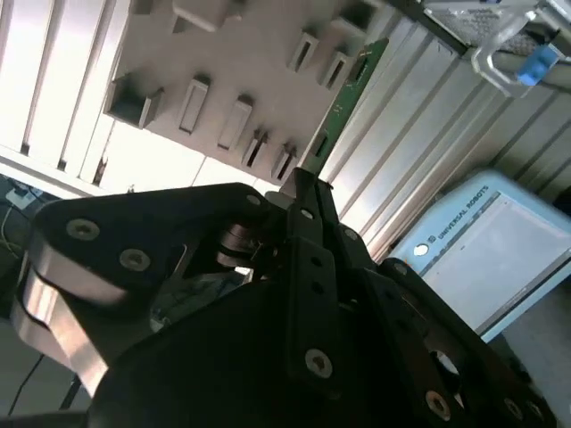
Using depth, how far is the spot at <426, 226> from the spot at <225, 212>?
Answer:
36.8 centimeters.
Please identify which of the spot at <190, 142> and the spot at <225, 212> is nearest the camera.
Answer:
The spot at <225, 212>.
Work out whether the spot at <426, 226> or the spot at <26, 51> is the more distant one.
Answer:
The spot at <426, 226>.
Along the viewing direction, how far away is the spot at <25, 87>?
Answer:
35.8 centimeters.
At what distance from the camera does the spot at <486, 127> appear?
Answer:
39.3 centimeters.
